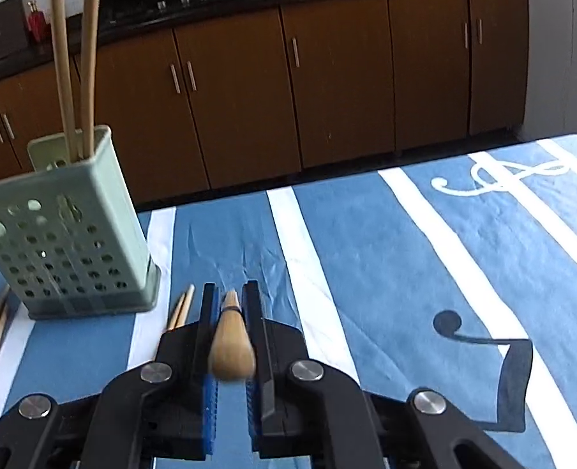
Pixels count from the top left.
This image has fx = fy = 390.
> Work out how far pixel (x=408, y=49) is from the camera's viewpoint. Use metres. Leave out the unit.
1.38
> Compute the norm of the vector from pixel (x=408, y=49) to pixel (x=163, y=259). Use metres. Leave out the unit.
1.40
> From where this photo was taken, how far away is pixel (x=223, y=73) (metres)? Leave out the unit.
1.32
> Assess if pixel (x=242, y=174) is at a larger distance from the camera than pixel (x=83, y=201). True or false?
True.
